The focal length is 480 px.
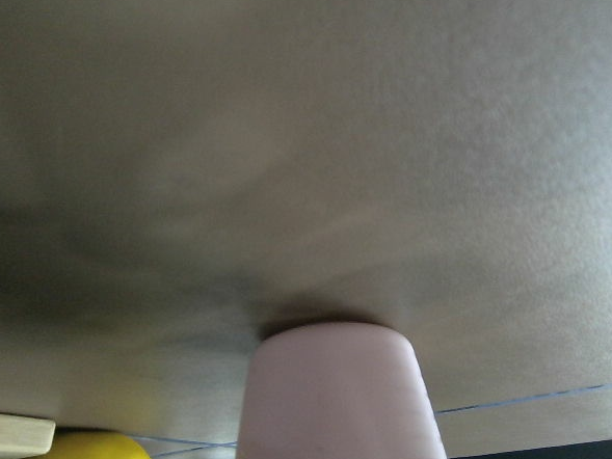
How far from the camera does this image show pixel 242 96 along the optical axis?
0.07 metres

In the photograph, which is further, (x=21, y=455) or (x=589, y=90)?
(x=21, y=455)

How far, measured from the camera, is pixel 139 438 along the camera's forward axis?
34.4 cm

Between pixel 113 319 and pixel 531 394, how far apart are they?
248 millimetres

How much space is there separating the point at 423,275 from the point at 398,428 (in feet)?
0.14

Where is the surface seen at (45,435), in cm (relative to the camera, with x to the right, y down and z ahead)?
(-14.0, 11.1, 26.2)

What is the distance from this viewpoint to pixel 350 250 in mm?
114

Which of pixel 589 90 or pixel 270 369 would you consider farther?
pixel 270 369

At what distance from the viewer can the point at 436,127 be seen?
0.08 metres

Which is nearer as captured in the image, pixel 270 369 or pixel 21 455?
pixel 270 369

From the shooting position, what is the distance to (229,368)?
19.7cm

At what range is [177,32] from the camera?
0.06 m

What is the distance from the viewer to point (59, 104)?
0.230 ft

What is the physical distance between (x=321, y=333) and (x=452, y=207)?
0.07 metres

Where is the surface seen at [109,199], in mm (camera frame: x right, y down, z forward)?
(-37, -6, 92)

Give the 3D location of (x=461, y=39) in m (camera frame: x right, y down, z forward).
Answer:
(0.021, -0.025, 0.063)

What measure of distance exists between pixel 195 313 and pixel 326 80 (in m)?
0.10

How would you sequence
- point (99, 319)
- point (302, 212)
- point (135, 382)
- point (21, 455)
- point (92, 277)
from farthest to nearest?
1. point (21, 455)
2. point (135, 382)
3. point (99, 319)
4. point (92, 277)
5. point (302, 212)

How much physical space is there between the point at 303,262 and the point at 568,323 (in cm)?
11.2

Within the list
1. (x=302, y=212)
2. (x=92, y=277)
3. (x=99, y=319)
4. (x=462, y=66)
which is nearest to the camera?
(x=462, y=66)

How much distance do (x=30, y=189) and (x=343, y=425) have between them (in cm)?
9.1

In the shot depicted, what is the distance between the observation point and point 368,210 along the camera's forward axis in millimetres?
99

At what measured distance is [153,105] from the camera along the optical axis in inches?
2.80
